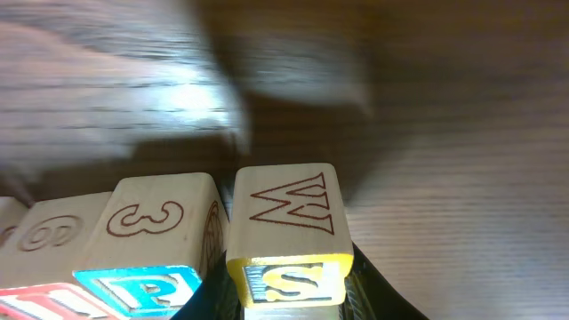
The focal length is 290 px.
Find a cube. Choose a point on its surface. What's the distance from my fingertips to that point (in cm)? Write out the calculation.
Where the fingertips would meet: pixel (280, 264), depth ≈ 9.5 cm
Cube: pixel (289, 260), depth ≈ 6.6 cm
Forward = object depth - fingertip depth = 6.6 - 9.5 = -2.9 cm
Right of the fingertips ≈ 0.2 cm
Down from the fingertips ≈ -1.1 cm
Distance = √(forward² + right² + down²) = √((-2.9)² + 0.2² + (-1.1)²) = 3.1 cm
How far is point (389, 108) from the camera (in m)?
0.07
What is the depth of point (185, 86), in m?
0.07
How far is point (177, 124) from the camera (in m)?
0.08
